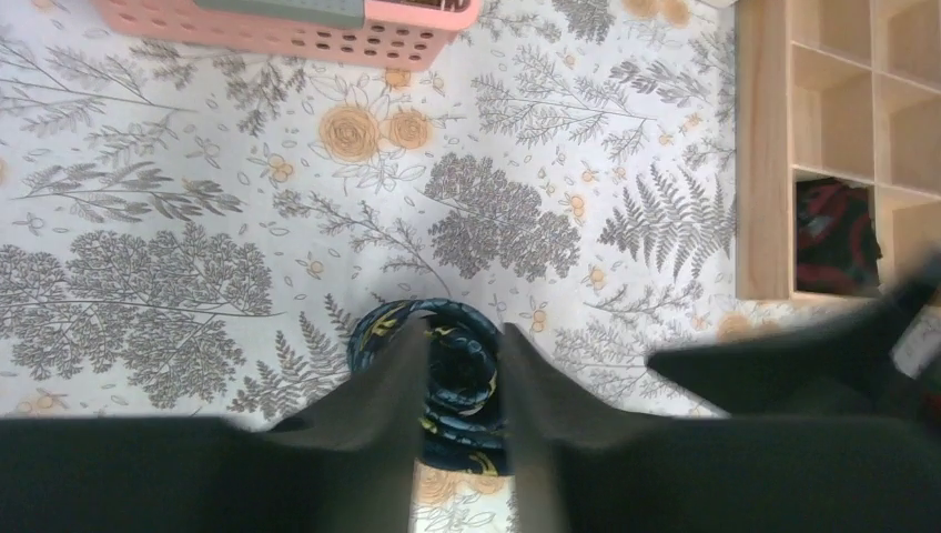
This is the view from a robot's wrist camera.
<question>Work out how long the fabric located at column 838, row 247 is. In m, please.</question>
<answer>Somewhere around 0.097 meters.</answer>
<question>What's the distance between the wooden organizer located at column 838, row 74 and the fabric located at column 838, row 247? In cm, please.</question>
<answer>About 19.2 centimeters apart.</answer>
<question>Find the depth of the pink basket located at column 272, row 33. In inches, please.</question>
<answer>Close to 11.0 inches.</answer>
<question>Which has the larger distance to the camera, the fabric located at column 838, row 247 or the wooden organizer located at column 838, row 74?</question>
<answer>I think the wooden organizer.</answer>
